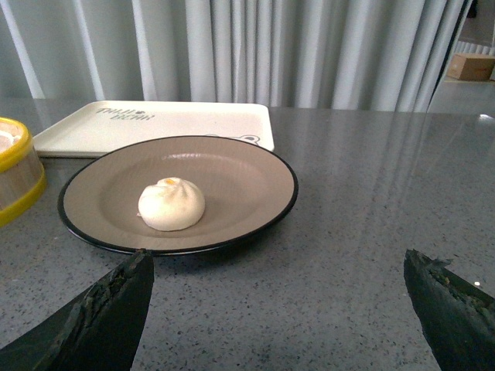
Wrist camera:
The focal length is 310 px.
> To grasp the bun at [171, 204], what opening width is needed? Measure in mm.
59 mm.
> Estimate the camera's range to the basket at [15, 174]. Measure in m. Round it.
0.32 m.
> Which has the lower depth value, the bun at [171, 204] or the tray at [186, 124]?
The bun.
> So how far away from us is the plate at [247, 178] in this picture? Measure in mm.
345 mm.
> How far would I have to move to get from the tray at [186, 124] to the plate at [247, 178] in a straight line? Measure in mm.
288 mm.
